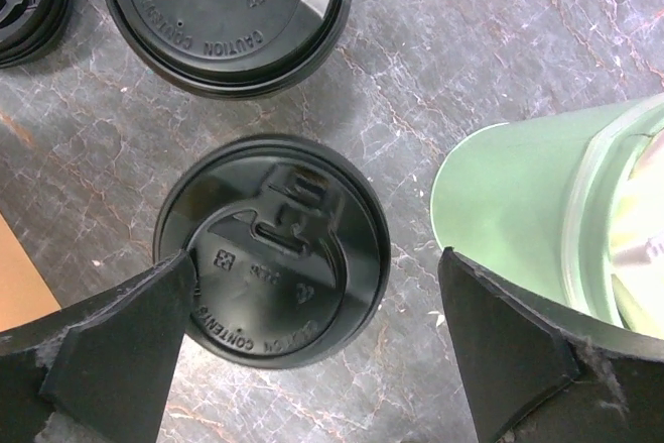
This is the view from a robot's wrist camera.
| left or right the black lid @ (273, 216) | left |
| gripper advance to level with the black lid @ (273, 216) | 1.4 cm |
